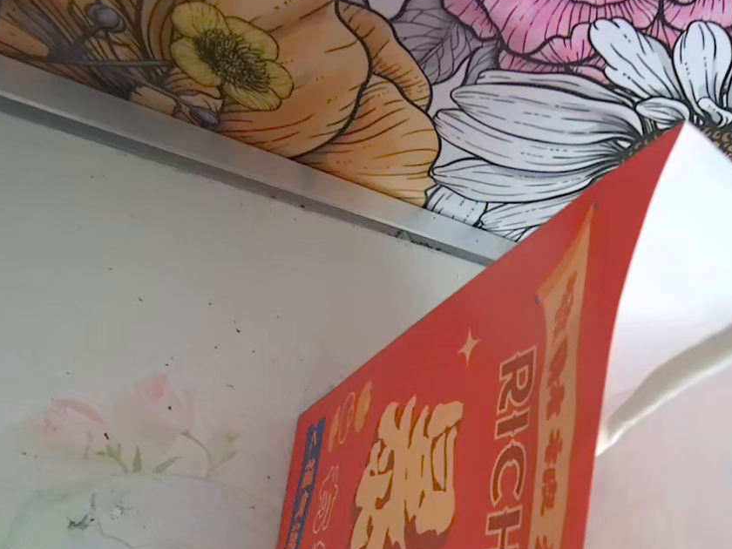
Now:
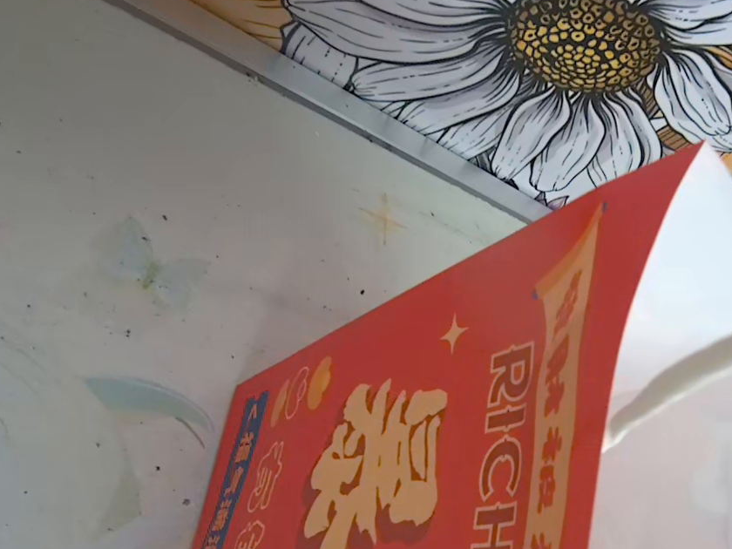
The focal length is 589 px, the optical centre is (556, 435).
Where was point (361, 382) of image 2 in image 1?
moved
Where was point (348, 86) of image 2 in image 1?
[477, 223]
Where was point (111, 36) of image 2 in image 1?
[306, 235]
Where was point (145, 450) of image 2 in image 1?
out of view
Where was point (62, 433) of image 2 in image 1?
out of view
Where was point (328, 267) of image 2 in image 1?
hidden
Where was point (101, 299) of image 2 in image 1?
hidden
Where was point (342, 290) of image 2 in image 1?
hidden
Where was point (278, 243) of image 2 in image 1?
hidden
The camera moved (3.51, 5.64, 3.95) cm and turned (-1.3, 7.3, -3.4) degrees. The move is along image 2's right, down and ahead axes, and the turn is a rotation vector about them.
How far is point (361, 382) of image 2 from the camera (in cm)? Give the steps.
Same point in image 1: it moved, so can't triangulate
Estimated depth: about 19.3 cm
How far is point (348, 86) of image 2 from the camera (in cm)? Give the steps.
Same point in image 1: (477, 223)
Lens distortion: small, but non-square pixels can throw off triangulation
Estimated depth: about 41.2 cm
